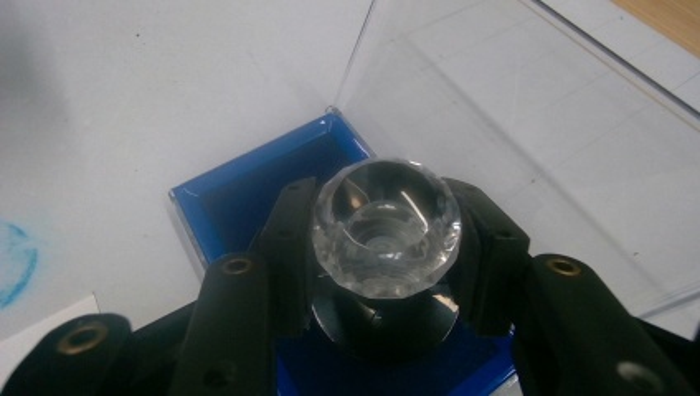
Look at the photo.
> Need depth of pixel x=299, y=30 from the camera. Use centimeters. Round it. Reply in plain English.
Roughly 23 cm from the viewpoint.
> Need depth of pixel x=601, y=240 from the camera. Use centimeters. Round it. Reply in plain English.
Roughly 16 cm from the viewpoint.
> Need depth of pixel x=20, y=104 from the camera. Use centimeters. Round it. Reply in plain English.
Roughly 19 cm from the viewpoint.
